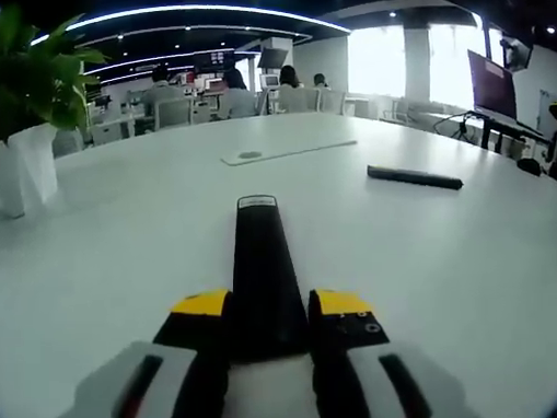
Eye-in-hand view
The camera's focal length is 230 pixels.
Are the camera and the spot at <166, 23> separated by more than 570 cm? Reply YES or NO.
NO
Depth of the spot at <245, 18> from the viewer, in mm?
3674
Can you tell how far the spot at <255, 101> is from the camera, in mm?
2555
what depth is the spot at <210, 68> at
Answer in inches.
108.5
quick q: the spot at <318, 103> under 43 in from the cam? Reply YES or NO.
NO
